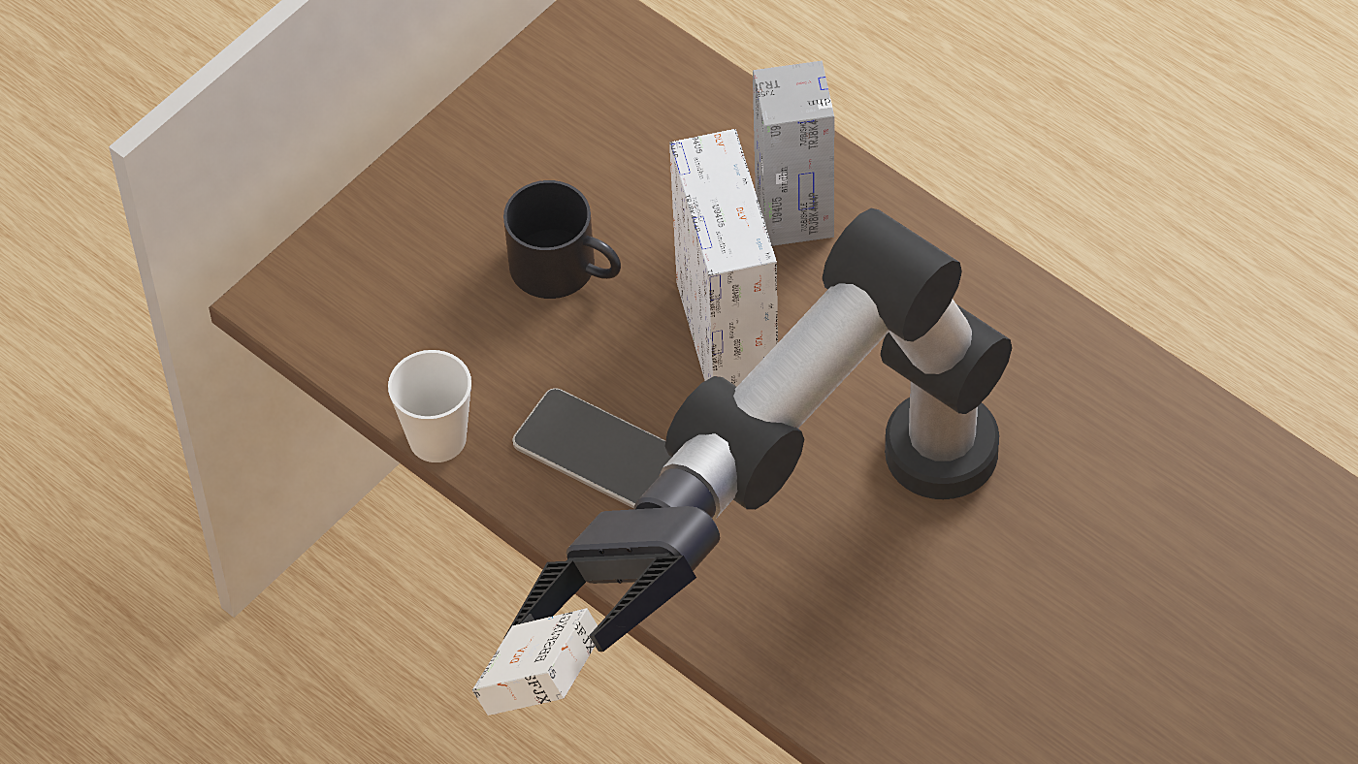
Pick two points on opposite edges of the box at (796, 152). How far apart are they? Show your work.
True span ≈ 7.5 cm
Edge pixels: (755, 154), (834, 152)
Span in pixels = √((834 - 755)² + (154 - 152)²) = 79 px
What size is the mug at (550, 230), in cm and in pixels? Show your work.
True span ≈ 11.2 cm
Edge pixels: (532, 183), (575, 292)
Span in pixels = √((575 - 532)² + (292 - 183)²) = 117 px
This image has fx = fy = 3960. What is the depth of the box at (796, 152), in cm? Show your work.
Depth = focal length · true span / span in pixels = 3960 · 7.5 / 79 = 375.9 cm
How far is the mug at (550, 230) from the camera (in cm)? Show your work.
Depth = focal length · true span / span in pixels = 3960 · 11.2 / 117 = 379.1 cm
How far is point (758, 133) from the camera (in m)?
3.782
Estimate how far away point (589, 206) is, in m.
3.800
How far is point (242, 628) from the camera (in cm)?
440.0
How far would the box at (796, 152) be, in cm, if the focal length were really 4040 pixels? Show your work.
Depth = focal length · true span / span in pixels = 4040 · 7.5 / 79 = 383.5 cm
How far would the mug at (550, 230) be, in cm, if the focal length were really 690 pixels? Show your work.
Depth = focal length · true span / span in pixels = 690 · 11.2 / 117 = 66.1 cm
